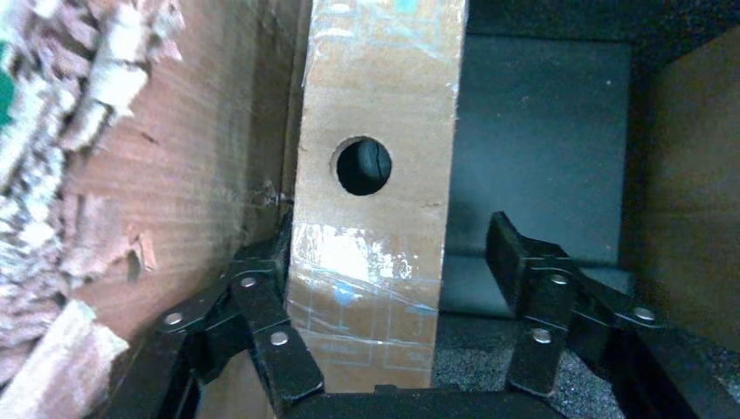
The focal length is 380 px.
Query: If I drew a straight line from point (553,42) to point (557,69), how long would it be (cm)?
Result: 2.2
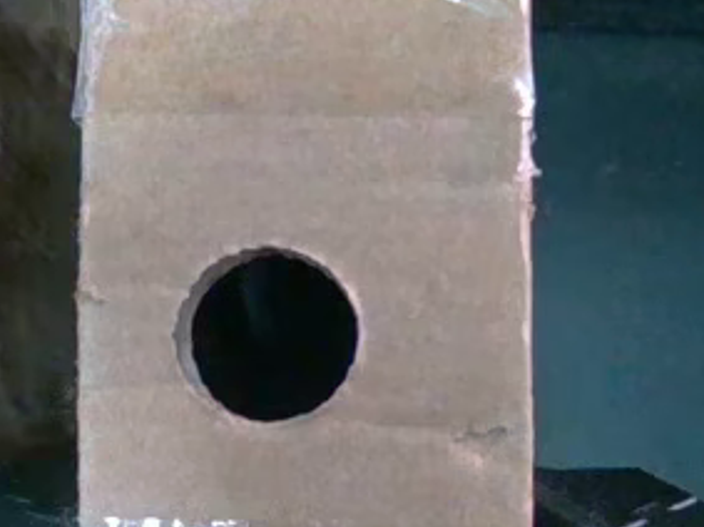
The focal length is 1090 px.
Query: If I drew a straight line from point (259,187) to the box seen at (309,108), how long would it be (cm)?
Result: 1.1
